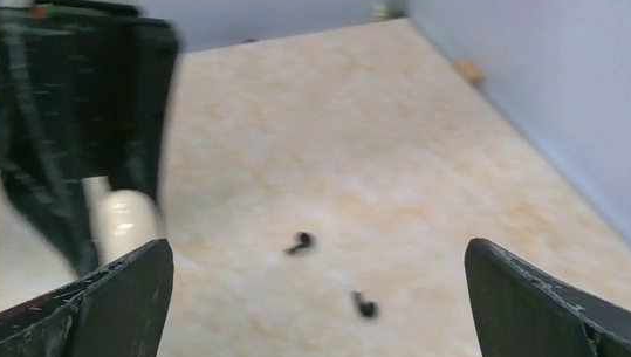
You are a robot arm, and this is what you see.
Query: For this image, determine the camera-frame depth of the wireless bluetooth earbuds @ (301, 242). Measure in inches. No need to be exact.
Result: 21 in
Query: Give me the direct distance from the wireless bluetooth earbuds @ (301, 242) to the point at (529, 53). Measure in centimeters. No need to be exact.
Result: 42 cm
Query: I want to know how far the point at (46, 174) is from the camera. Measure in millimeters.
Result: 245 mm
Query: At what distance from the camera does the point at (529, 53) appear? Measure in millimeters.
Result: 684 mm
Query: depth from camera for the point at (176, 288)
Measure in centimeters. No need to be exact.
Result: 49 cm
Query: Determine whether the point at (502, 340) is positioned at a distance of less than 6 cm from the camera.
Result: No
